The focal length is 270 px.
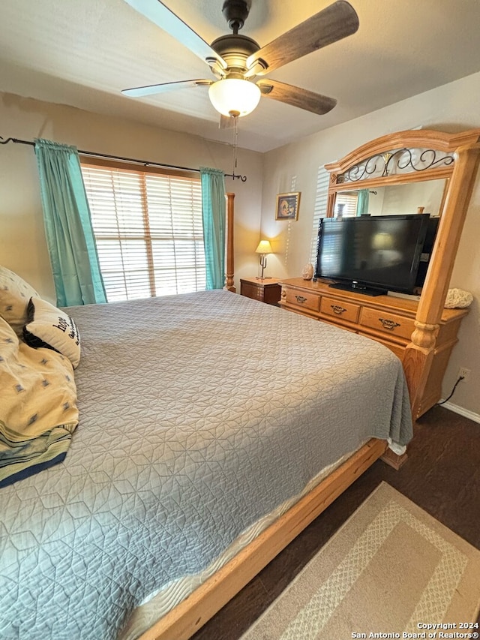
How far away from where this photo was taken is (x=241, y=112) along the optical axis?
1342mm

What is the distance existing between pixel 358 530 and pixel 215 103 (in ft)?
7.35

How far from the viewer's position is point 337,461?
127cm

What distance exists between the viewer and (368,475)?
161 centimetres

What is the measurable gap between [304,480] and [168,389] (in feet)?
2.22

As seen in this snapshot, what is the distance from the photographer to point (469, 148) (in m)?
1.25

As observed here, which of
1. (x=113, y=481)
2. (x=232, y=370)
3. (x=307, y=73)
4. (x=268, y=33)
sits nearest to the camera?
(x=113, y=481)

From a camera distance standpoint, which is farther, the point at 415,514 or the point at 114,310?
the point at 114,310

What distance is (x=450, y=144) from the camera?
1.89 meters

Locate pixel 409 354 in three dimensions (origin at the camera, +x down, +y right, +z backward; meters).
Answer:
(0.20, 0.99, -1.56)

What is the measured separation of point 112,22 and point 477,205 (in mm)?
2559

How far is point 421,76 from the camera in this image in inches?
73.6

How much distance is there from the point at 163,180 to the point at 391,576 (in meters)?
3.69

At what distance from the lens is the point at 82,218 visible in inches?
103

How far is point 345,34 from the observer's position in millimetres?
1016

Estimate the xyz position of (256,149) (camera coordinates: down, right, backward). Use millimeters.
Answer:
(-2301, 218, -3582)

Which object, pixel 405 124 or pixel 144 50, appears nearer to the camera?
pixel 144 50

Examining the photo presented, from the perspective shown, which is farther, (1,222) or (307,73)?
(1,222)

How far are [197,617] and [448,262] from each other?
1.89 m

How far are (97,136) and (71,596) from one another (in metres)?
3.33

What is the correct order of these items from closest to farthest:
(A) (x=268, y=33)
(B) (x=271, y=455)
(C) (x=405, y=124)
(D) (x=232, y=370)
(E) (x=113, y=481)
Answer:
(E) (x=113, y=481) → (B) (x=271, y=455) → (D) (x=232, y=370) → (A) (x=268, y=33) → (C) (x=405, y=124)

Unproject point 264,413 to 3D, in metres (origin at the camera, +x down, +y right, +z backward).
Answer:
(0.33, 0.09, -0.95)

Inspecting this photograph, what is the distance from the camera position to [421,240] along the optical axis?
80.0 inches
